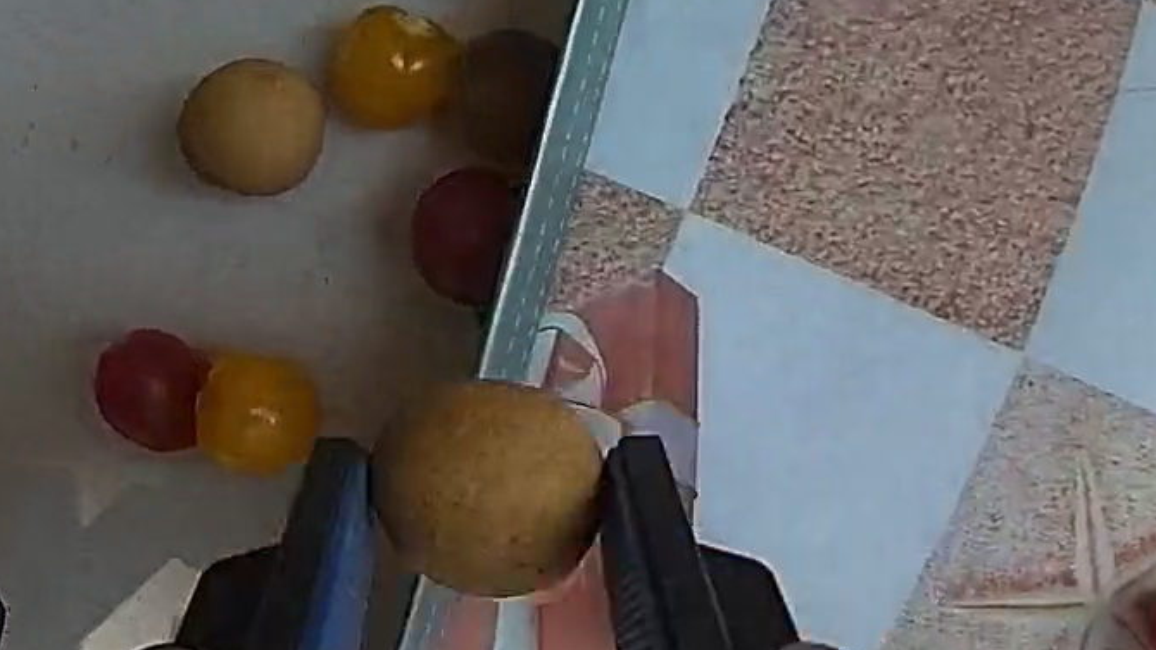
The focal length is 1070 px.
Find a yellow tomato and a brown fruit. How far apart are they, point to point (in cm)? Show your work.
Yellow tomato: at (397, 61), depth ~ 18.1 cm
Brown fruit: at (483, 473), depth ~ 11.1 cm
Difference across the image ~ 5.5 cm
Depth difference = 18.1 - 11.1 = 7.0 cm
Straight-line distance = sqrt(difference across the image**2 + depth difference**2) = sqrt(5.5**2 + 7.0**2) = 8.9 cm
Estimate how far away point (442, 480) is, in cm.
11.2
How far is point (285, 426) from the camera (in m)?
0.19
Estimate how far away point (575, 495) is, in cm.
11.3
